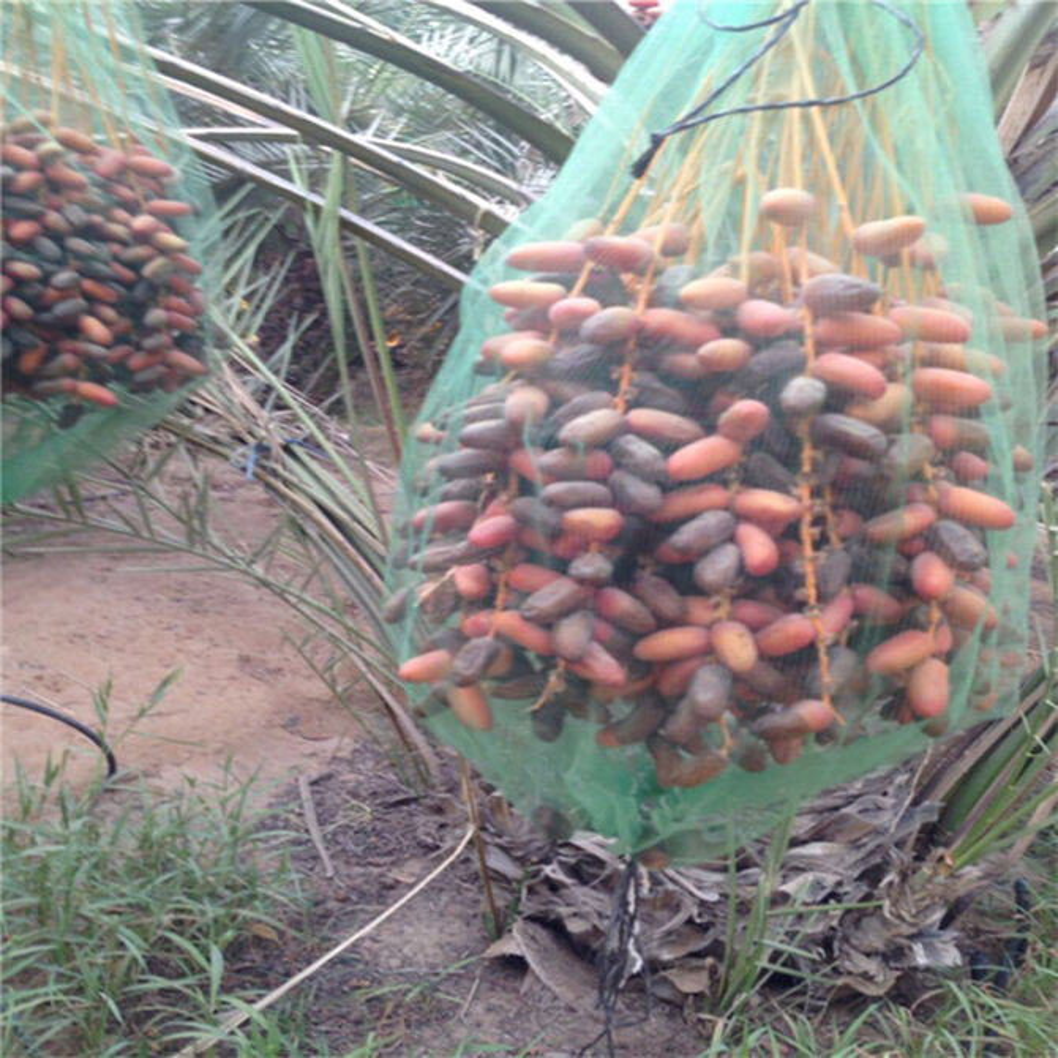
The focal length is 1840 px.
Is the bunch of dates seen at (714, 496)'s width bigger than 8 inches? Answer yes or no.
yes
